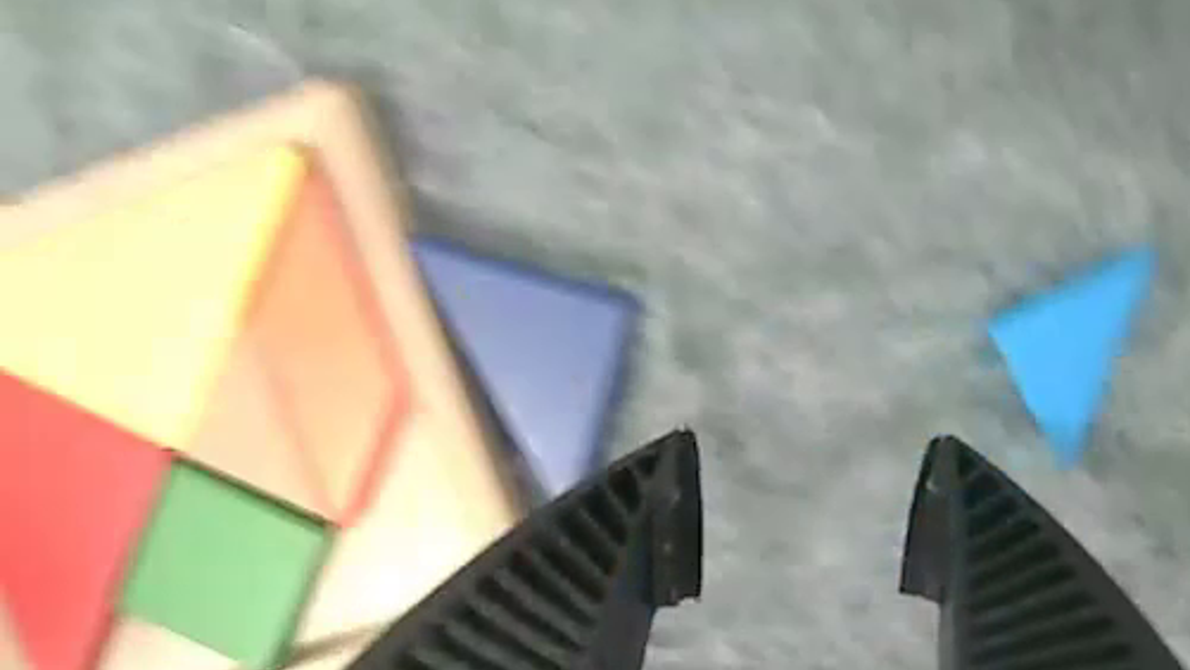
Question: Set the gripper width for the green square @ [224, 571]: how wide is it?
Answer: 3.7cm

